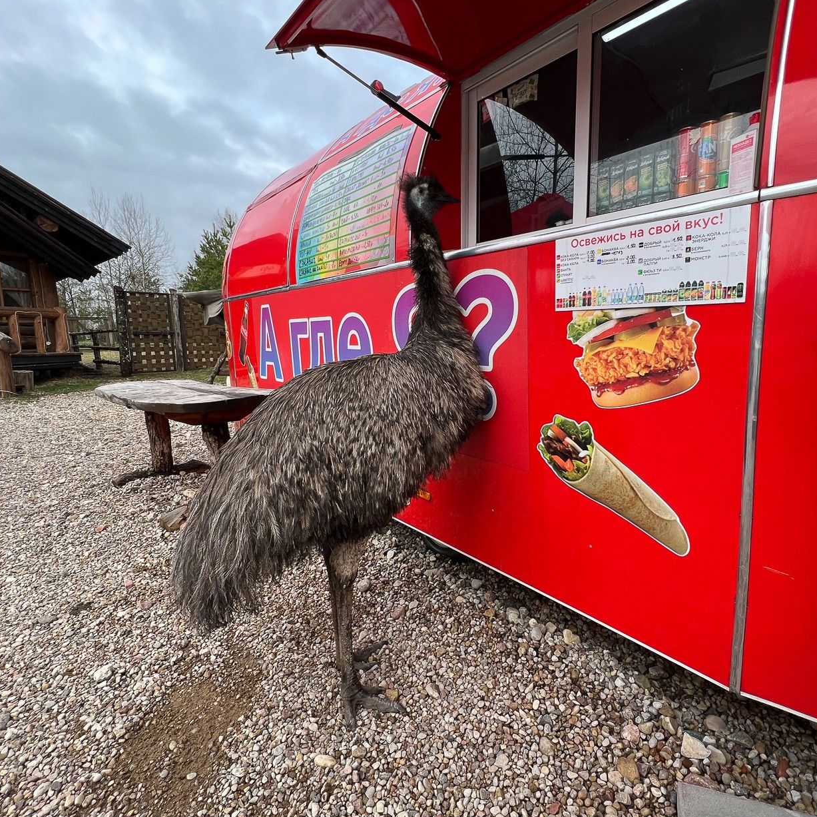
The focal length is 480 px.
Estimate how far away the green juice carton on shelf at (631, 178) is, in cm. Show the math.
Opposite edges: (632, 150), (630, 207)
Physical size ≈ 25.2 cm
Size in pixels = √((632 − 630)² + (207 − 150)²) = 57 px
Distance from the camera = focal length × physical size / size in pixels = 480 × 25.2 / 57 = 212.2 cm
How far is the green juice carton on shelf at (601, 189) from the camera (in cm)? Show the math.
Opposite edges: (601, 159), (600, 214)
Physical size ≈ 25.4 cm
Size in pixels = √((601 − 600)² + (214 − 159)²) = 55 px
Distance from the camera = focal length × physical size / size in pixels = 480 × 25.4 / 55 = 221.7 cm
